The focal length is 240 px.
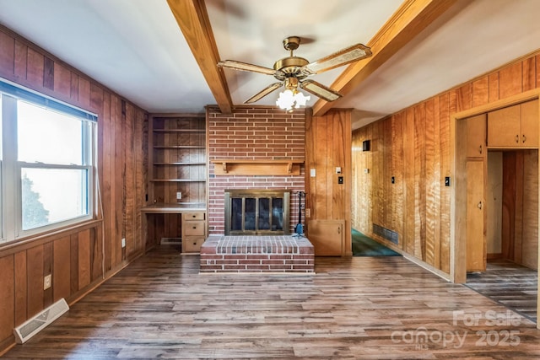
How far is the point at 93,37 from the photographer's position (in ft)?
6.28

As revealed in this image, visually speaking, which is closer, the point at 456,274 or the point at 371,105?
the point at 456,274

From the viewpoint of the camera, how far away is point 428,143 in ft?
11.2

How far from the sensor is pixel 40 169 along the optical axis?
2.21m

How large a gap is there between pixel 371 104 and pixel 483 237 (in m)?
2.36

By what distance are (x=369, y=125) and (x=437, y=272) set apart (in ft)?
10.1

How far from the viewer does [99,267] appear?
9.48ft

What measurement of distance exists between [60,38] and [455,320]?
4125 mm

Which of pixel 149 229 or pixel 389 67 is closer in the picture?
pixel 389 67

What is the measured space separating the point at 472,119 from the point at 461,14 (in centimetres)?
202

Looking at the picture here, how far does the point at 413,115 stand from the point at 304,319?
332cm

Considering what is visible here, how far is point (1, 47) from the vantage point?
1.79 meters

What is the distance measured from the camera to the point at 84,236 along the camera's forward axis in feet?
8.73

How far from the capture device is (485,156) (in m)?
3.17

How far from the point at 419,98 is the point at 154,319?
4.11 meters

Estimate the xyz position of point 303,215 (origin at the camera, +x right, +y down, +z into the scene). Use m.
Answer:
(0.54, 0.57, 3.92)

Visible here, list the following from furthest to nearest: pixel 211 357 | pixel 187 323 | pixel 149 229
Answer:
pixel 149 229, pixel 187 323, pixel 211 357

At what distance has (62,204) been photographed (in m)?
2.50

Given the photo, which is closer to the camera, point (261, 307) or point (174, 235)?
point (261, 307)

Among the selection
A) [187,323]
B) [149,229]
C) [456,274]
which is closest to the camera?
[187,323]

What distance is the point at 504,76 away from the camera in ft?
7.87

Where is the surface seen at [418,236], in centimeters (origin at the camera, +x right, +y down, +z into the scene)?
(222, 84, 363)

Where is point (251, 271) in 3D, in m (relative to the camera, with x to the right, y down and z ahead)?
(-0.25, 1.22, 3.24)
